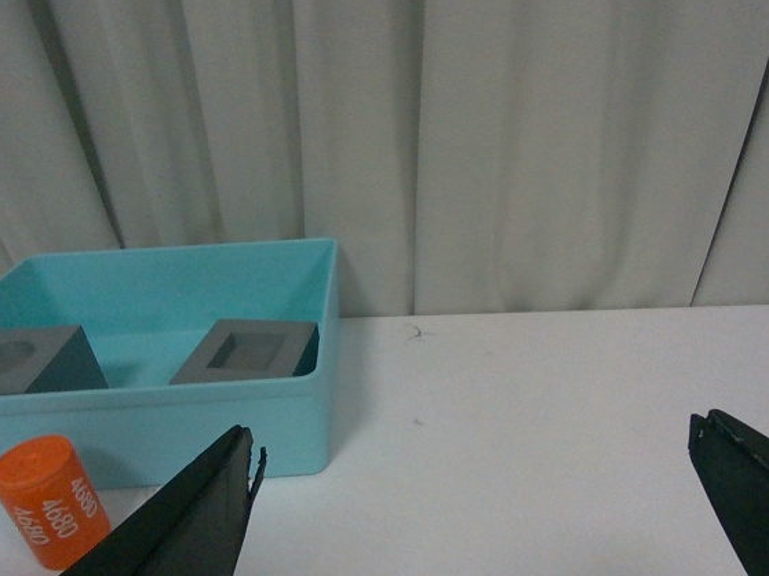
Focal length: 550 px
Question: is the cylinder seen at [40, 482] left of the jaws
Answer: Yep.

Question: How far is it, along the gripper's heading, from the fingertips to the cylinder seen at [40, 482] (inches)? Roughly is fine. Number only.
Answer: 6

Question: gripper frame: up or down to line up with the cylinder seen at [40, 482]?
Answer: down

